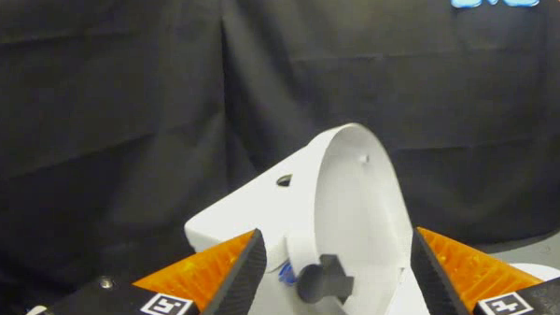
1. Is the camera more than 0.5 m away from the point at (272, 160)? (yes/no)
yes
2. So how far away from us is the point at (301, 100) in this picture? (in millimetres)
1102 mm
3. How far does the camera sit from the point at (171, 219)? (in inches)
37.9 in
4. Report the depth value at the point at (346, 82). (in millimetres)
1022 mm
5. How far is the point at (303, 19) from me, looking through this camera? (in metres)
1.014 m
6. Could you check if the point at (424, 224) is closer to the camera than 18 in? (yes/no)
no
